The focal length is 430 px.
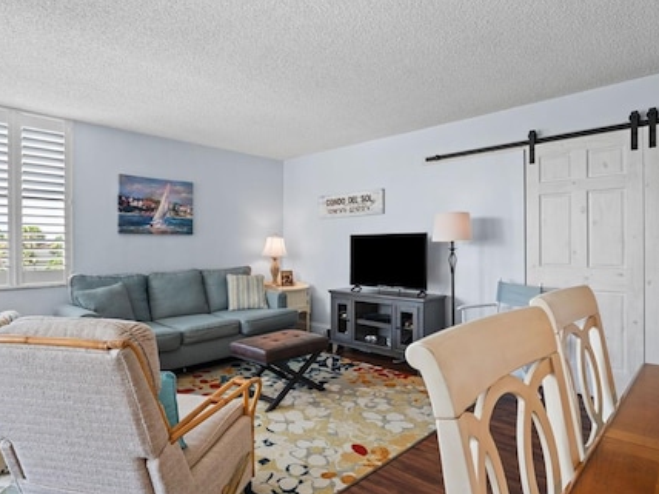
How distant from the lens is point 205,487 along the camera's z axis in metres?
1.63

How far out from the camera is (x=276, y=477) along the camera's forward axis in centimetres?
225

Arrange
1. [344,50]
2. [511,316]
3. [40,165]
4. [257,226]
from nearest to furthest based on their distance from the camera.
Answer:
[511,316] < [344,50] < [40,165] < [257,226]

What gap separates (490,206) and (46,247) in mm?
4165

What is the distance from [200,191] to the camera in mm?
5138

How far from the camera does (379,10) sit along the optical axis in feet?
7.29

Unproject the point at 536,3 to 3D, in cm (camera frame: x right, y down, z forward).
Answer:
(106, -124, 216)

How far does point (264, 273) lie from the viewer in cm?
583

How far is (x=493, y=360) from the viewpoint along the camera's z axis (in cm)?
80

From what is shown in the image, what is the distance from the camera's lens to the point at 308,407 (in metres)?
3.16

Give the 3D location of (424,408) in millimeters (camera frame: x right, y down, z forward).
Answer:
(699, 1189, 3136)

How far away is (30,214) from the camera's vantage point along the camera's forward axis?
12.9 feet

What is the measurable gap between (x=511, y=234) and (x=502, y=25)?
1994 millimetres

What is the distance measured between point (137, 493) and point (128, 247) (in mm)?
3531

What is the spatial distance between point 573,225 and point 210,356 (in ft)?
11.2

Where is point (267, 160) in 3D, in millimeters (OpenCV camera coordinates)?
(-851, -1183, 5878)

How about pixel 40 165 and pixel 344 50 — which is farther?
pixel 40 165

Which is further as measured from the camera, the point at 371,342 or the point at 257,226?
the point at 257,226

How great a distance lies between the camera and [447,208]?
434cm

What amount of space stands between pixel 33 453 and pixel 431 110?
12.1ft

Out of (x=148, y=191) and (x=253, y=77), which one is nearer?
(x=253, y=77)

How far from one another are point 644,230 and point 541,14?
1.86m

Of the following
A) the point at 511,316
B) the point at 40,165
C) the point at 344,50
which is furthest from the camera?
the point at 40,165
